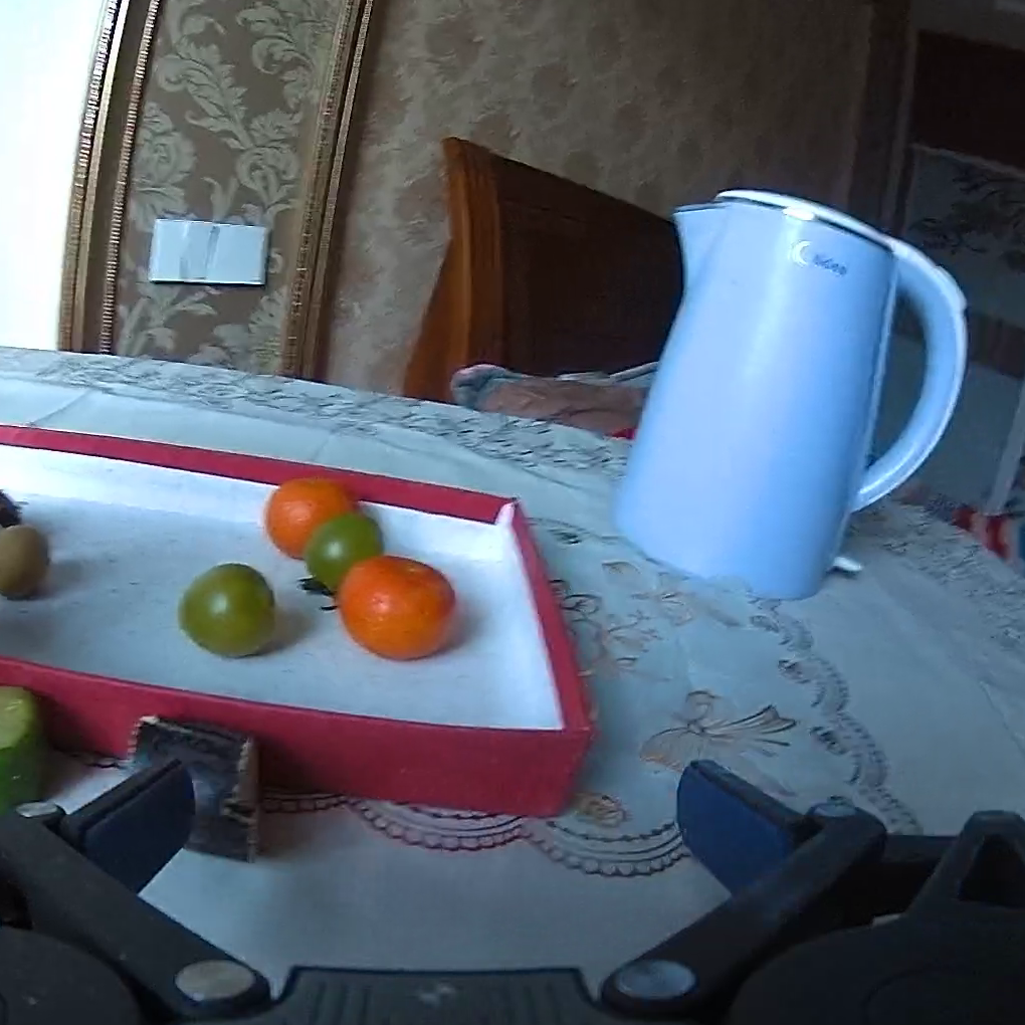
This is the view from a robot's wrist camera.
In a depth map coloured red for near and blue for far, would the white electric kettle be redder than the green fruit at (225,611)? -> No.
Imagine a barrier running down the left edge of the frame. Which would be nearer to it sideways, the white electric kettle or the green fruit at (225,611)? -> The green fruit.
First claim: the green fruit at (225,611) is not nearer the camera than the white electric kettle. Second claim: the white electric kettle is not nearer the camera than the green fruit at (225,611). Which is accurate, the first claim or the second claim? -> The second claim.
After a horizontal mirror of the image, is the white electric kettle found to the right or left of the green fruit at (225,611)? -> Left.
